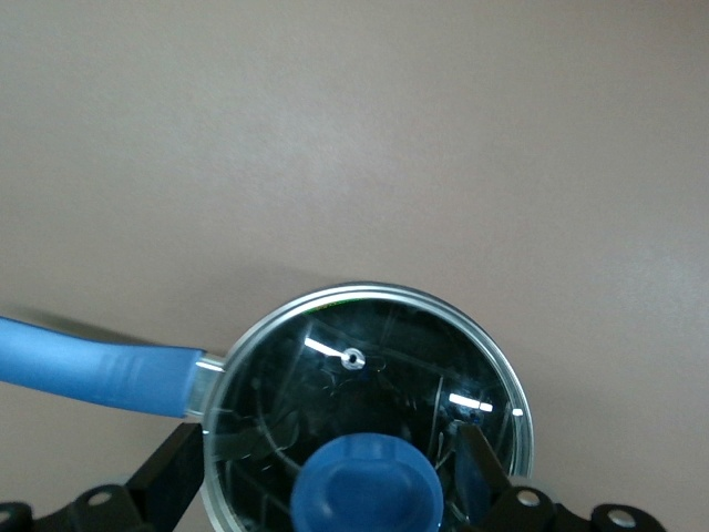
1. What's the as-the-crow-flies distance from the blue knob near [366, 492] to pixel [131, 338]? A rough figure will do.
22 cm
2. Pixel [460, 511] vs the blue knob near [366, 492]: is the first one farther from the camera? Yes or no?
yes
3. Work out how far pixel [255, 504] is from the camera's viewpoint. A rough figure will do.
20 cm
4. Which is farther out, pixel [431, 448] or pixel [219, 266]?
pixel [219, 266]
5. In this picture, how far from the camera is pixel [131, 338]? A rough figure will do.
30 cm
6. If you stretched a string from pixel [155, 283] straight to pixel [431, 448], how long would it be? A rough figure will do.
21 cm
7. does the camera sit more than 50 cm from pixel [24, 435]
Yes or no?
no
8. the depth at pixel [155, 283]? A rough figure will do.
30 cm
